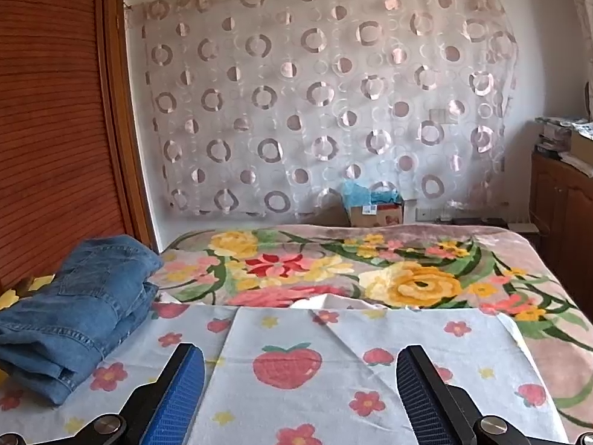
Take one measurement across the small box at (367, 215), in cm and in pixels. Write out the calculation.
Real size ≈ 29.3 cm
Endpoints: (348, 216), (403, 214)
Size in pixels = √((403 - 348)² + (216 - 214)²) = 55 px
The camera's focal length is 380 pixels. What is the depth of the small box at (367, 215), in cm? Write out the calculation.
Depth = focal length · real size / size in pixels = 380 · 29.3 / 55 = 202.4 cm
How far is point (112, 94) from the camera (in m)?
1.087
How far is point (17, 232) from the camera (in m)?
0.759
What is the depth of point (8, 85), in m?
0.669
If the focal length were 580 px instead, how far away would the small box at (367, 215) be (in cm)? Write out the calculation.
Depth = focal length · real size / size in pixels = 580 · 29.3 / 55 = 309.0 cm
